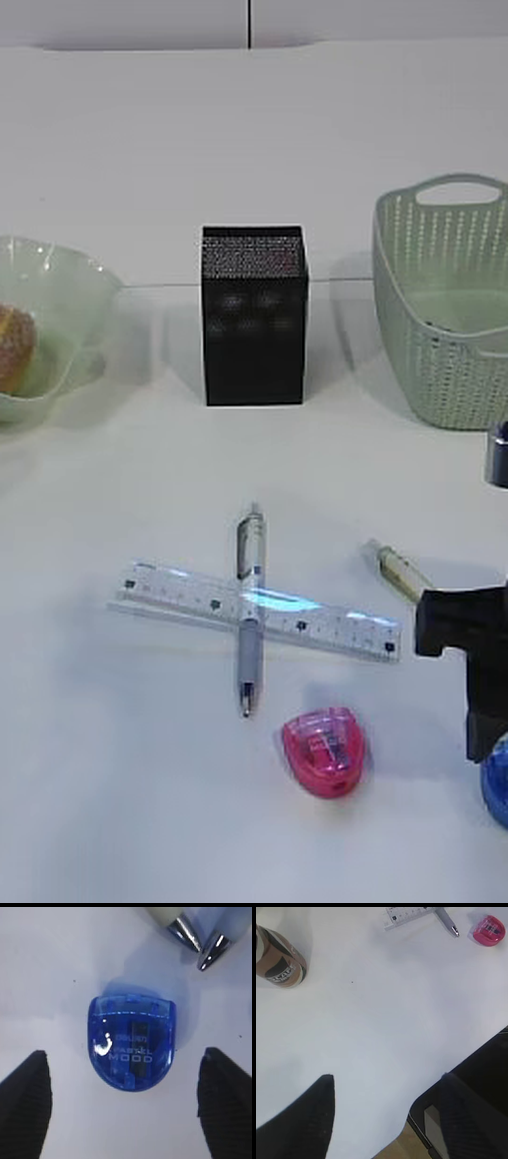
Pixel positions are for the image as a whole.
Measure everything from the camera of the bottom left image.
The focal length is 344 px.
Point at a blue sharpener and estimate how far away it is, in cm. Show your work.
Pixel: (131, 1041)
Opposite edges: (128, 1091), (133, 993)
Span in the image = √((133 − 128)² + (1091 − 993)²) = 98 px
True span ≈ 4.2 cm
Depth = focal length × true span ÷ span in the image = 344 × 4.2 ÷ 98 = 14.7 cm
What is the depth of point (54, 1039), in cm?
16.6
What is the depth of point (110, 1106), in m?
0.175
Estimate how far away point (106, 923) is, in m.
0.144
